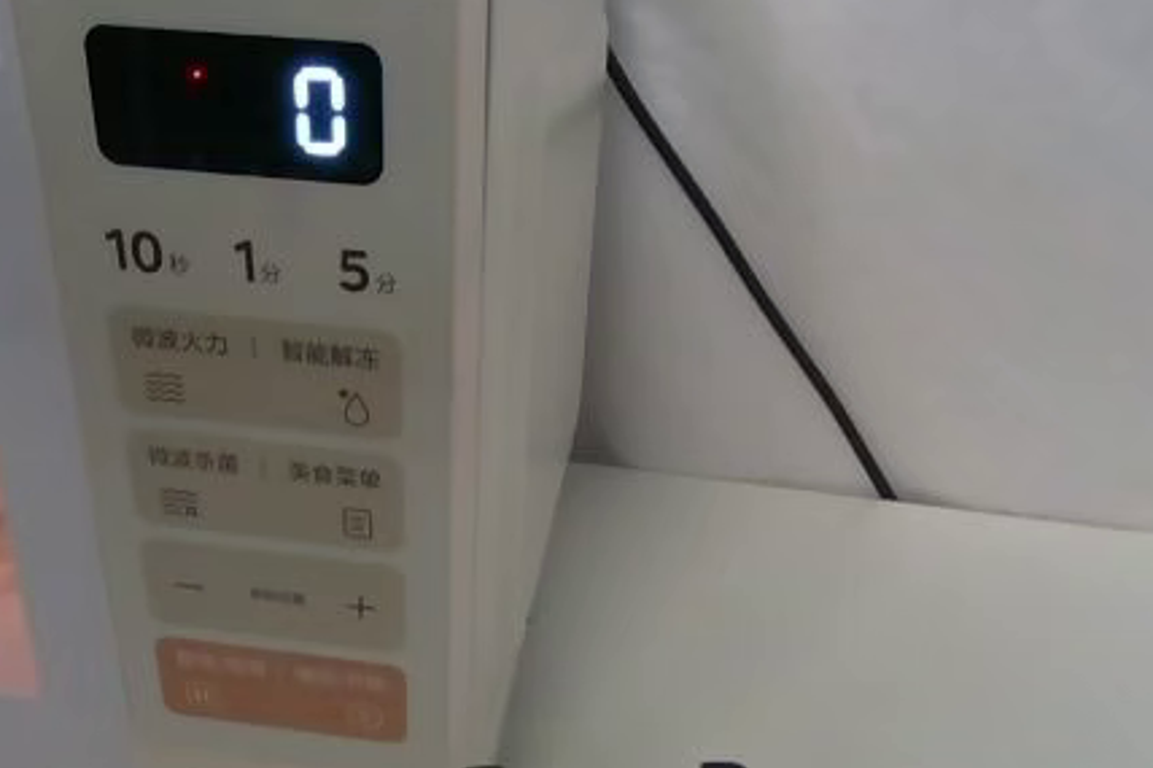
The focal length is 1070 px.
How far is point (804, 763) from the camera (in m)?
0.362
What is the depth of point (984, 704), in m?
0.395
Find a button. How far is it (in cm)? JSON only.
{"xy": [238, 591], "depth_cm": 23.2}
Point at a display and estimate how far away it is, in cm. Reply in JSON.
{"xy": [184, 101], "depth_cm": 18.4}
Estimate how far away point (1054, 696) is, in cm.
40.0
